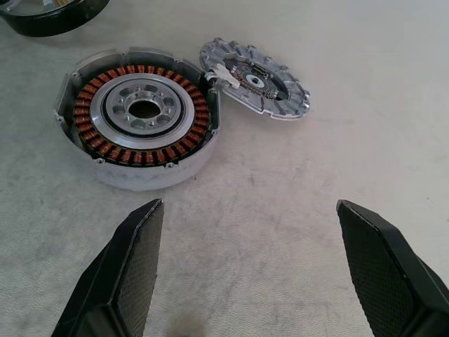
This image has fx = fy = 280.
Judging by the image, how wide do you think the housing at 141,115 is? In inches, please.
=> 3.5 inches
Looking at this photo, what's the depth of the lid at 255,78? In inches, please.
=> 8.3 inches
Guess how far the housing at 141,115 is from the lens. In inches, please.
=> 6.5 inches
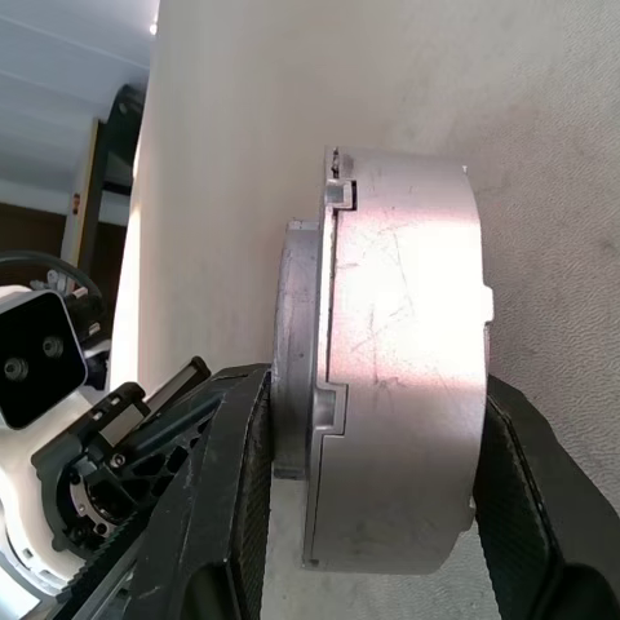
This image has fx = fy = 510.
Judging by the image, how wide do you think the motor housing at 399,388 is? In inches, please.
=> 1.4 inches
Looking at this photo, what's the depth of the motor housing at 399,388? In inches, please.
=> 3.0 inches
